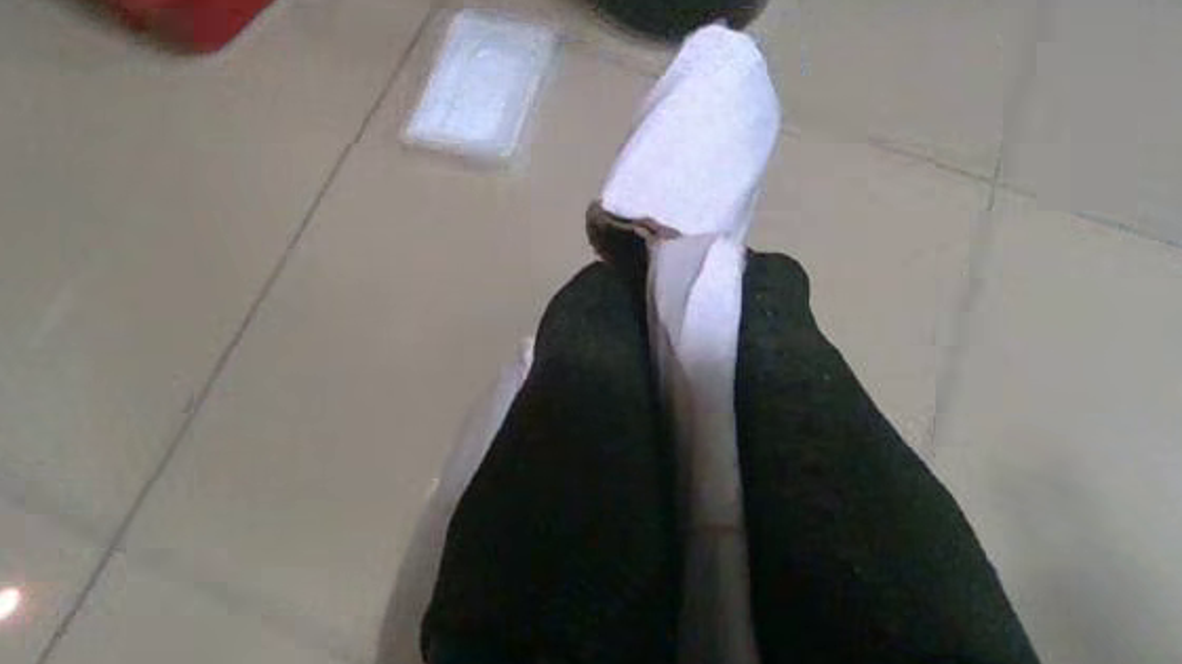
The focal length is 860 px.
Operator: To grasp the flat white packet seen at [483, 87], what opening width is needed? I need it in cm. Tell me briefly.
Robot: 11.4 centimetres, roughly.
Operator: Please tell me the depth of the flat white packet seen at [483, 87] as seen from the camera. I need it in cm. Tell me briefly.
Robot: Its depth is about 84.9 centimetres.
